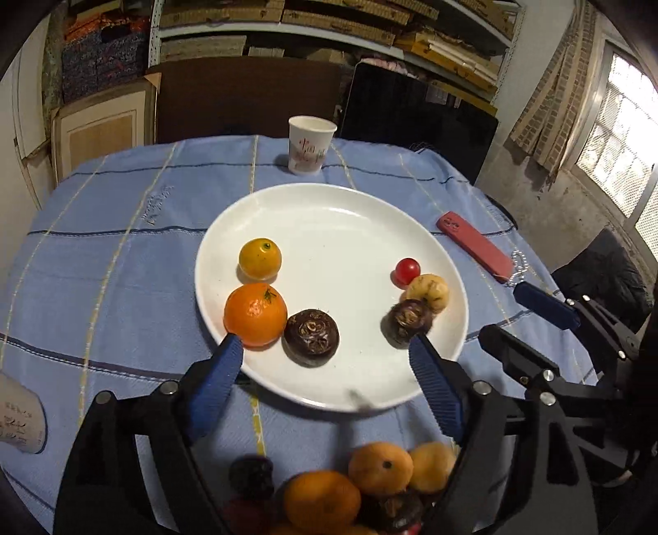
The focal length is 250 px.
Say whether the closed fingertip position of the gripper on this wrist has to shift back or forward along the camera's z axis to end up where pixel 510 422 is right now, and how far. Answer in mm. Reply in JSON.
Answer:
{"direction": "back", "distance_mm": 74}

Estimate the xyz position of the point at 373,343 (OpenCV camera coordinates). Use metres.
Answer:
(0.041, 0.062, 0.208)

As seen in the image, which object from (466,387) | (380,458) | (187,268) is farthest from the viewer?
(187,268)

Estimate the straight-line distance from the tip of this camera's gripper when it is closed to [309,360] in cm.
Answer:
5.1

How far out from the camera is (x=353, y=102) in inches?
37.54

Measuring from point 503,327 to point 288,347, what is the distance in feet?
0.880

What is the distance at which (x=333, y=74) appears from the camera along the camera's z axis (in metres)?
0.895

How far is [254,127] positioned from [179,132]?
349 mm

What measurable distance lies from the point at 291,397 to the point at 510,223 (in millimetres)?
516

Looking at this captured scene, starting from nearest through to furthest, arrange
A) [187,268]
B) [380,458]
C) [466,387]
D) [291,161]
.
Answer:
[466,387], [380,458], [187,268], [291,161]

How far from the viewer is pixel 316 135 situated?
1.051ft

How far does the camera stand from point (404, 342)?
0.206 m

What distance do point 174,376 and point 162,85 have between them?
1179 millimetres

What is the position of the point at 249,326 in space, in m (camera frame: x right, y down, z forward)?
(-0.050, 0.037, 0.158)

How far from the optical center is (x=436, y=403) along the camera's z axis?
0.079m

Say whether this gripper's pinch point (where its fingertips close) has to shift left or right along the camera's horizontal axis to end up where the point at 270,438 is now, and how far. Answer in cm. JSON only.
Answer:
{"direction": "left", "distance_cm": 3.8}

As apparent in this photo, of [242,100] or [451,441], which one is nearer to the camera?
[451,441]

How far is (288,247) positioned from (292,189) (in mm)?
75

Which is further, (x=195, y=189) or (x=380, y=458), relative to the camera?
(x=195, y=189)

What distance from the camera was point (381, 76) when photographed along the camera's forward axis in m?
0.864

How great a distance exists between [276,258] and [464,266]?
0.260 m

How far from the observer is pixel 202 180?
32.1 cm

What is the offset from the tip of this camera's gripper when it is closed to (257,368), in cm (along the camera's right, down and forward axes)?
(-4.5, 3.0, 2.6)

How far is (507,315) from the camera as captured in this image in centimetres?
27.5

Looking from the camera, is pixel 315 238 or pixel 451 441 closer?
pixel 451 441

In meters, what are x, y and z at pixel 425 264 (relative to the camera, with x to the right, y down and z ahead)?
(0.114, -0.008, 0.272)

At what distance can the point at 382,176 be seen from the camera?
434 mm
